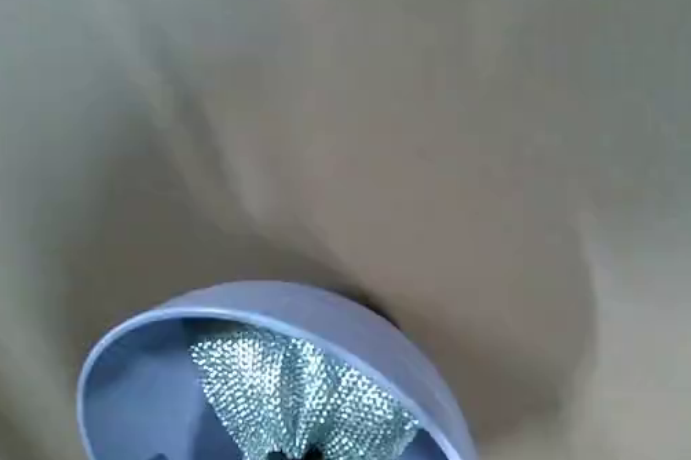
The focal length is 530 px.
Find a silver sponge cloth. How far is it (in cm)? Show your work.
Pixel: (284, 397)
Edge pixels: (213, 410), (402, 449)
Size in pixels = √((402 − 213)² + (449 − 410)²) = 193 px
Actual size ≈ 6.1 cm
Depth = focal length × actual size ÷ size in pixels = 530 × 6.1 ÷ 193 = 16.8 cm
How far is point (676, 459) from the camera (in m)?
0.176
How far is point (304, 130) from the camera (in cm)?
16.4
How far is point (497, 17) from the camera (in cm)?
13.1
